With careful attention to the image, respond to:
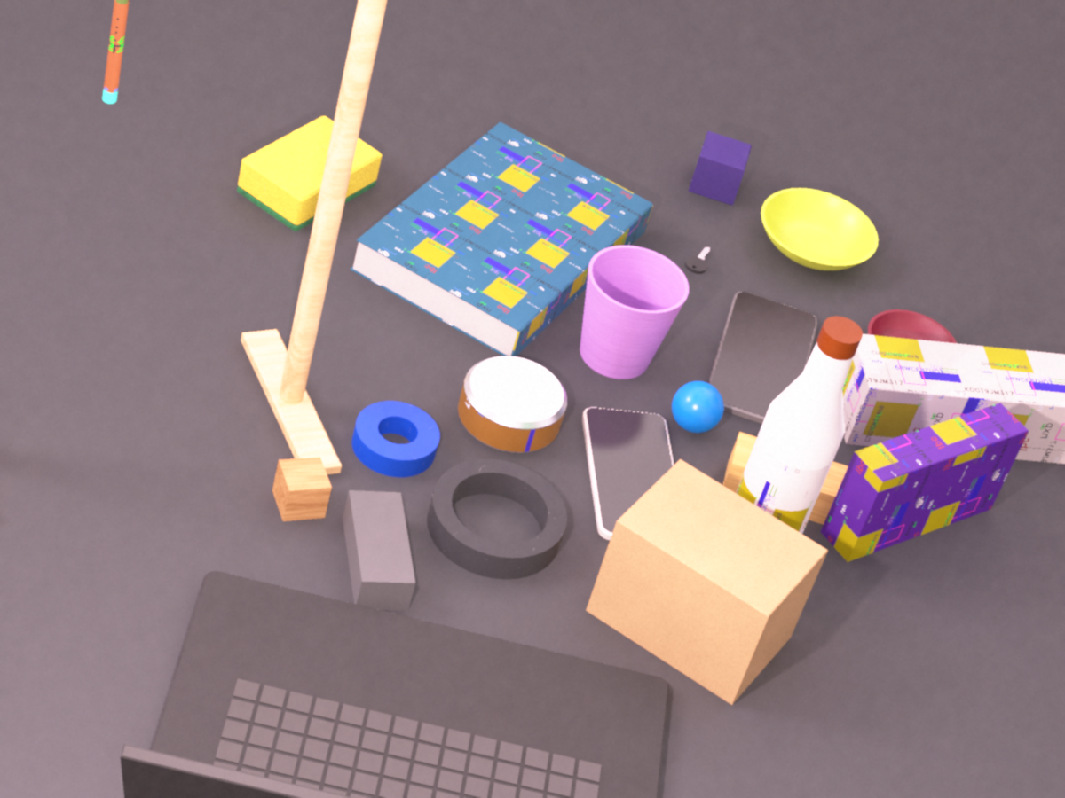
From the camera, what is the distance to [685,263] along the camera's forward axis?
2.177 meters

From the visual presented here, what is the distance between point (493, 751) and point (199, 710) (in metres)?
0.207

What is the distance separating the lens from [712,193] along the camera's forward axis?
225.8 cm

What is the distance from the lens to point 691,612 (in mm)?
1774

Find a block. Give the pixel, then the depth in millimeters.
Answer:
(378, 550), 1794 millimeters

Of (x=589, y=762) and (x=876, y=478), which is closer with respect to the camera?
(x=589, y=762)

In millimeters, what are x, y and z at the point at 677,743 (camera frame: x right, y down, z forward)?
(105, 250, 1759)

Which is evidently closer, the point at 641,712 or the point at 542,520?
the point at 641,712

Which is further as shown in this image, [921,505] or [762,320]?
[762,320]

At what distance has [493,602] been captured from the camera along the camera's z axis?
182.2 cm

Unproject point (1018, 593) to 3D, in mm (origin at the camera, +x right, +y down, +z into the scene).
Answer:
(392, 157, 1956)

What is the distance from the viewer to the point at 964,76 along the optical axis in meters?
2.520

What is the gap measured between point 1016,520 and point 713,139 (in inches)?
18.82

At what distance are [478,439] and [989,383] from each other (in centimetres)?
44.1

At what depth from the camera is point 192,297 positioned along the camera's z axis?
2.002m

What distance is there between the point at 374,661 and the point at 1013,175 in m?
0.980

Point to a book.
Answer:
[500,238]

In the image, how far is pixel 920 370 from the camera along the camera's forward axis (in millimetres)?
2035

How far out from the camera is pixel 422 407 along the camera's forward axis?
196.5cm
